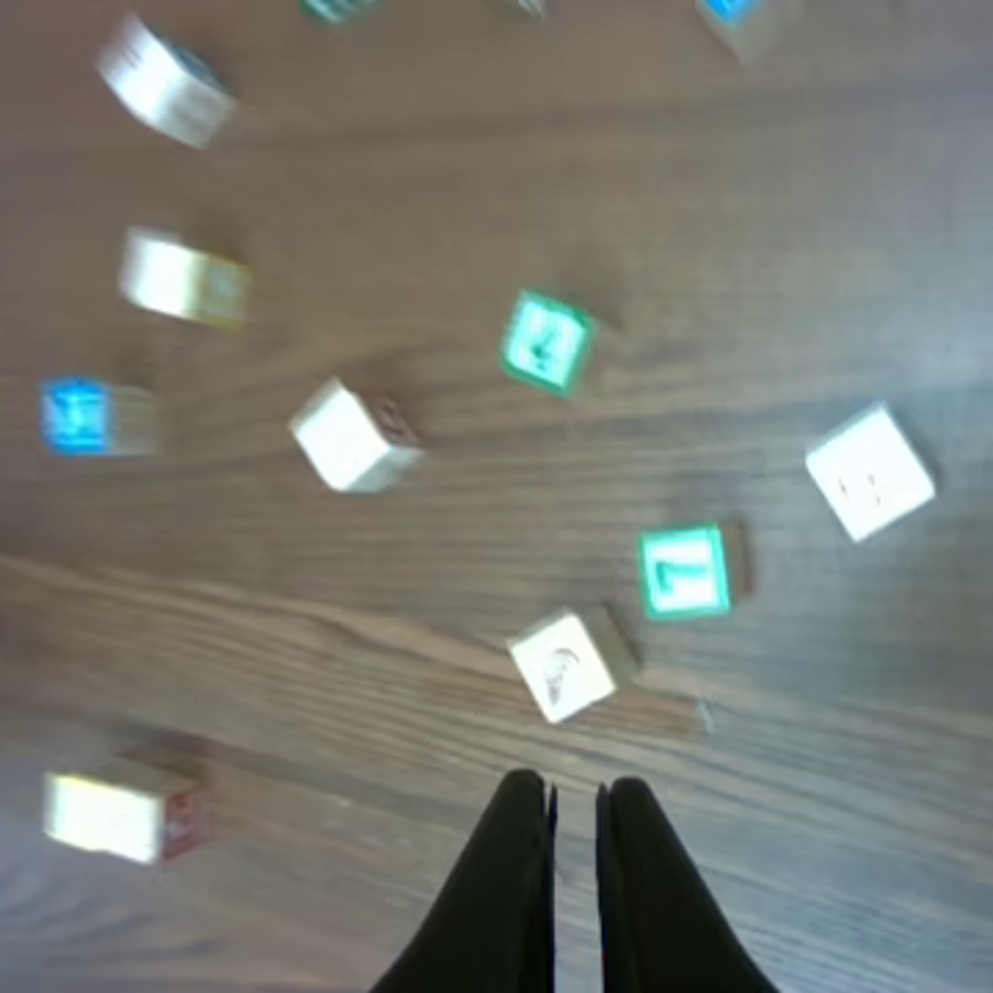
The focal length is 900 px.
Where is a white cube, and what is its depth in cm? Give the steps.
Position in the image: (867, 470)
Edge pixels: (841, 429), (897, 517)
Size in the image = √((897 − 841)² + (517 − 429)²) = 104 px
Physical size ≈ 3.2 cm
Distance from the camera = focal length × physical size ÷ size in the image = 900 × 3.2 ÷ 104 = 27.7 cm
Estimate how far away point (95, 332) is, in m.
0.440
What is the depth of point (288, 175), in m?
0.396
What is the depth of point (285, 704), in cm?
39.9
